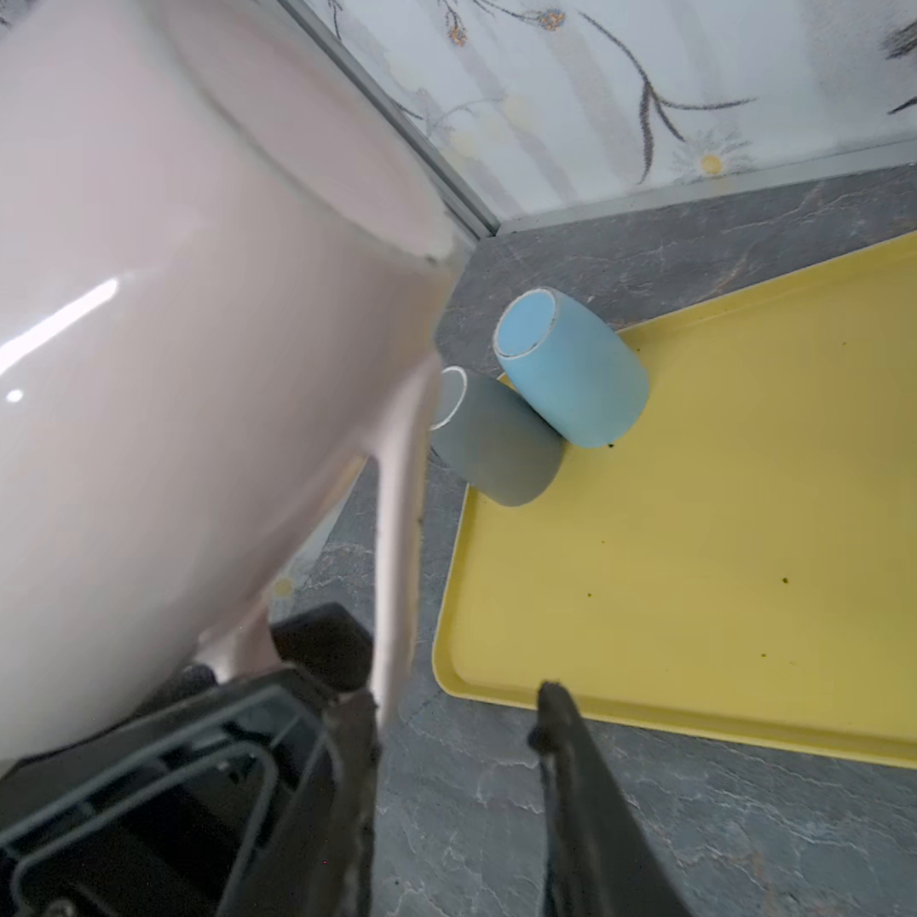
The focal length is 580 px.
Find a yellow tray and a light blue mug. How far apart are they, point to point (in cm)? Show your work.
Yellow tray: at (849, 562), depth ≈ 29.8 cm
Light blue mug: at (576, 374), depth ≈ 39.8 cm
Gap across the image ≈ 15.1 cm
Depth gap = 39.8 − 29.8 = 10.0 cm
Straight-line distance = √(gap across the image² + depth gap²) = √(15.1² + 10.0²) = 18.1 cm
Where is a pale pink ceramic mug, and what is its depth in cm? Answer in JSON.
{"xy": [110, 356], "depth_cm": 6.1}
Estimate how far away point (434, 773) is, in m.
0.408
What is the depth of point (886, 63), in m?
0.388
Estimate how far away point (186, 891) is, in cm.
12.3
